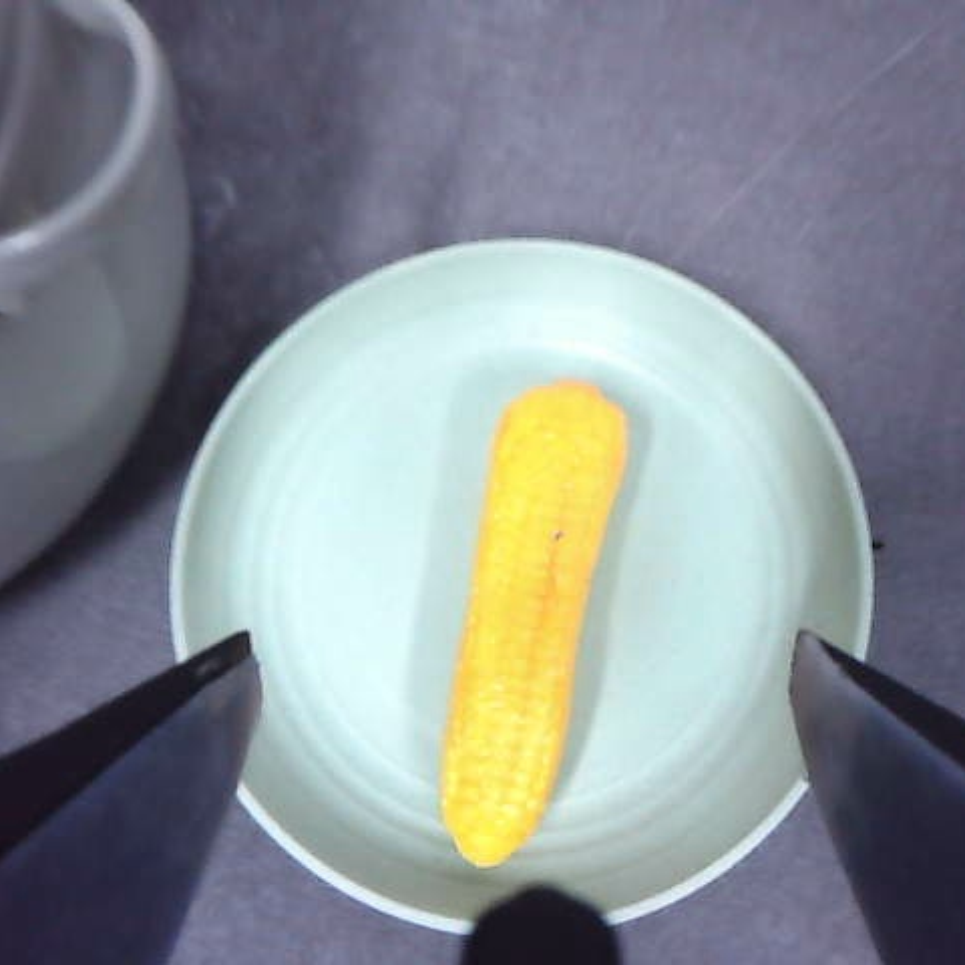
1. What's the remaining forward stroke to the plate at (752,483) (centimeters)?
It's 14.9 centimeters.
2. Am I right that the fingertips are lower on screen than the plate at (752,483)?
Yes.
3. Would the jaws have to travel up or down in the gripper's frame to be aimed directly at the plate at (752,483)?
It's down in the gripper's frame.
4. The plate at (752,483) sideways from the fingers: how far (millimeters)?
Looks like 71 millimeters to the right.
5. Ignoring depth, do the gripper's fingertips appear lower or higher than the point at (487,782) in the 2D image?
In the 2D image, the gripper's fingertips appear higher than the point at (487,782).
